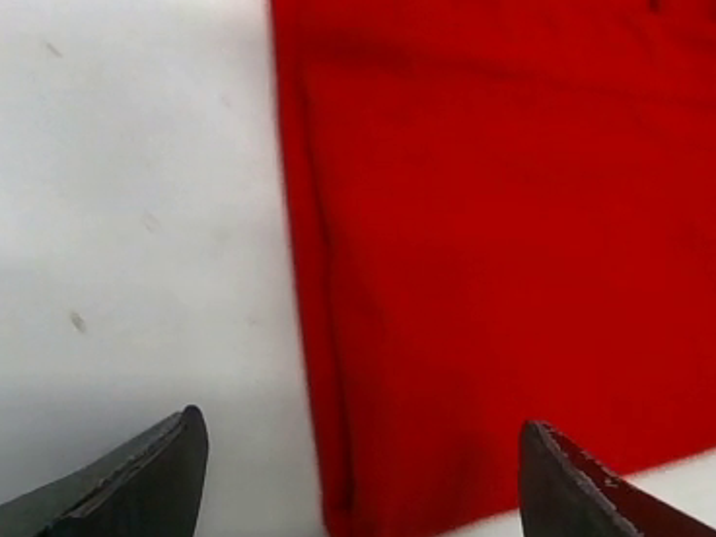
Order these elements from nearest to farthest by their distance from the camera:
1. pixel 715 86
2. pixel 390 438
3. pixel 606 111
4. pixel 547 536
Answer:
pixel 547 536
pixel 390 438
pixel 606 111
pixel 715 86

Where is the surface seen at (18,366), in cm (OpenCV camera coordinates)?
(-6.1, 1.8, 13.8)

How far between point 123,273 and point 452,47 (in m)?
0.096

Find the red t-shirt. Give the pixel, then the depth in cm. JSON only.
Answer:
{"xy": [549, 203], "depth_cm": 20.8}

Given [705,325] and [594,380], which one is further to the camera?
[705,325]

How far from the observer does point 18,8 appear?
145 mm

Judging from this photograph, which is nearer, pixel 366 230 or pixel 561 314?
pixel 366 230

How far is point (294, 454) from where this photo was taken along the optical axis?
165mm

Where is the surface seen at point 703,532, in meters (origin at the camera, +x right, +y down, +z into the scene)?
(0.042, 0.032, 0.087)

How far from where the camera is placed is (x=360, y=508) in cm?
16.8

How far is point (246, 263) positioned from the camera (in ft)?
0.538

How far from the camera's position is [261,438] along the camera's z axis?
0.162 meters

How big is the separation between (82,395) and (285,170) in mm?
64

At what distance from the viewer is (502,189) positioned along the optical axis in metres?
0.199

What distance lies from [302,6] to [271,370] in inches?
3.14

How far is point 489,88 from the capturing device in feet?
0.649

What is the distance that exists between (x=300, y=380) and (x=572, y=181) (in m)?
0.099

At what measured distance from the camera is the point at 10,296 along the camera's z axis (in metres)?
0.138
